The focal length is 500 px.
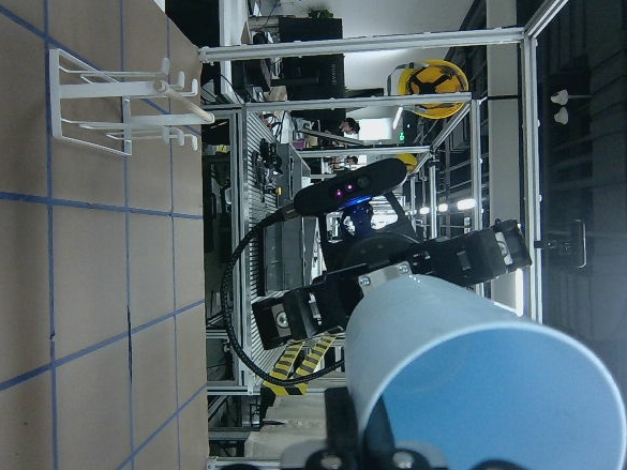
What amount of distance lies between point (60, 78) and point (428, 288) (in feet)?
2.45

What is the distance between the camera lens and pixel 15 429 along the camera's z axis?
63.8 cm

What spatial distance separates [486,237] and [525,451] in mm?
136

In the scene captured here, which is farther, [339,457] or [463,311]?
[463,311]

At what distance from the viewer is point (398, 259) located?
317mm

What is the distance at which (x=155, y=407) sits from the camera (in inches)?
42.67

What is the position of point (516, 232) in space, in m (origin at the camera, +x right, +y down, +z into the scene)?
(0.115, -0.001, 0.281)

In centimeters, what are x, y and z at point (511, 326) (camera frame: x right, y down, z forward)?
(5.4, 2.5, 13.6)

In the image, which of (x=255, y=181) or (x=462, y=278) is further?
(x=255, y=181)

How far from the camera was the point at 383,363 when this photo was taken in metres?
0.14

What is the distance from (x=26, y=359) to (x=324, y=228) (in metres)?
0.53

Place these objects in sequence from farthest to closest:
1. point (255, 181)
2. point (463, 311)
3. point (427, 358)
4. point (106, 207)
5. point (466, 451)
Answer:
point (255, 181)
point (106, 207)
point (427, 358)
point (466, 451)
point (463, 311)

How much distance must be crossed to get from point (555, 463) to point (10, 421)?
68.2 centimetres

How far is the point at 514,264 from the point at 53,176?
0.69 meters

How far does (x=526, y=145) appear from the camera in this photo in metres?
1.46

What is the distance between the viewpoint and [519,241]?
27.7 centimetres

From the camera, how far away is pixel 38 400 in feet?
2.25

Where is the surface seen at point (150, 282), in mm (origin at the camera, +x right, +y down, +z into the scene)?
(-351, 102, 1070)

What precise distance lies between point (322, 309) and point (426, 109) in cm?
215.0

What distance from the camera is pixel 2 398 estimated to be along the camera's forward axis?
0.62 metres

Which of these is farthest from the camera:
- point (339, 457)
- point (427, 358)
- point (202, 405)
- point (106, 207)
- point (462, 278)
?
point (202, 405)

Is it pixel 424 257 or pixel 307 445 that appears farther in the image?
pixel 424 257

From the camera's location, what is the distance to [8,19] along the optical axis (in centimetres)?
64.2
